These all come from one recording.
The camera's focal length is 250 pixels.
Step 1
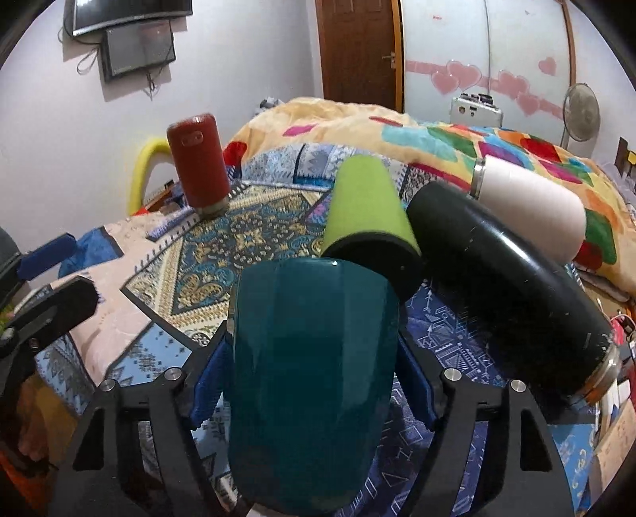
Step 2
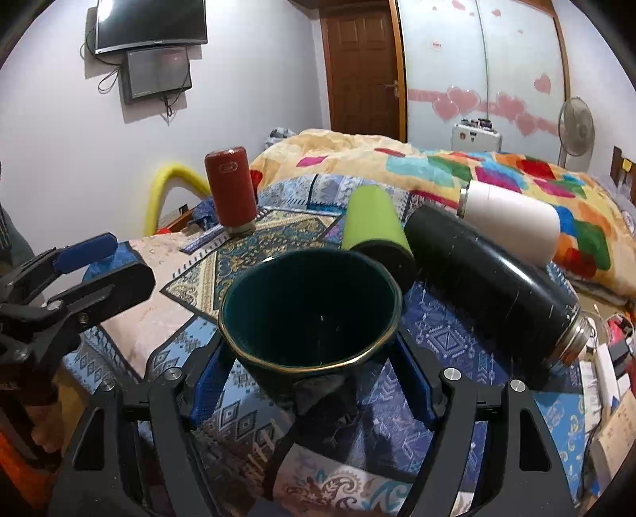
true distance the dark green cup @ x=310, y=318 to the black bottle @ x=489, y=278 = 0.14 m.
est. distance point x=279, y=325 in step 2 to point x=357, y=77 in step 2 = 2.85 m.
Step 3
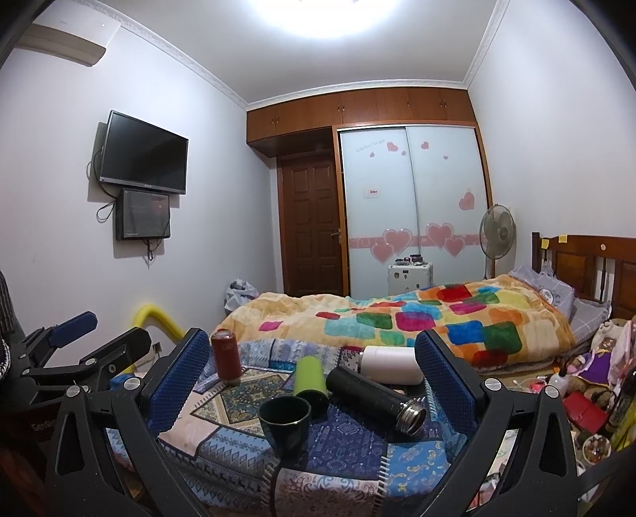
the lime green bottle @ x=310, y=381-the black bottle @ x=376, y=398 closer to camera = The black bottle.
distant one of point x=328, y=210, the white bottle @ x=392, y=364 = Point x=328, y=210.
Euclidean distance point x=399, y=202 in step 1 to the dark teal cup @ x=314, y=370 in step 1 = 0.14 m.
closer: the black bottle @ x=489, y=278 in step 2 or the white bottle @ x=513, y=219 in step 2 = The black bottle.
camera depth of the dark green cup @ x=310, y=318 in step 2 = 0.14 m.
